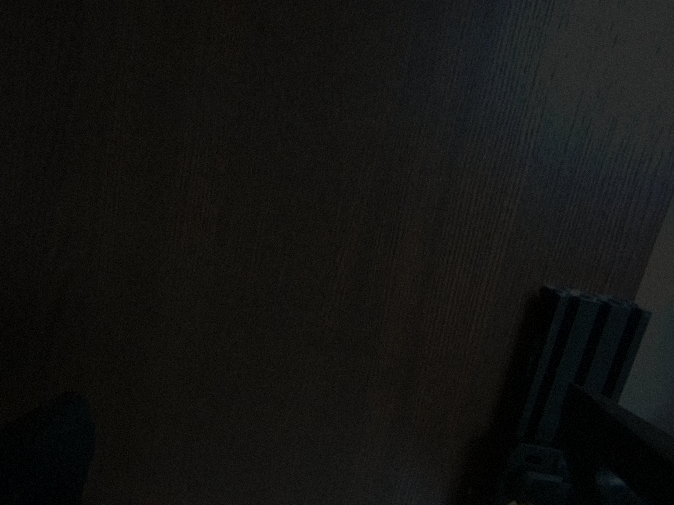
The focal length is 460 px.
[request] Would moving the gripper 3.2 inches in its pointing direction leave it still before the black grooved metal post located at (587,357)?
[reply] Yes.
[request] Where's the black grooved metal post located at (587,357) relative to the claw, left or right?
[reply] Right.
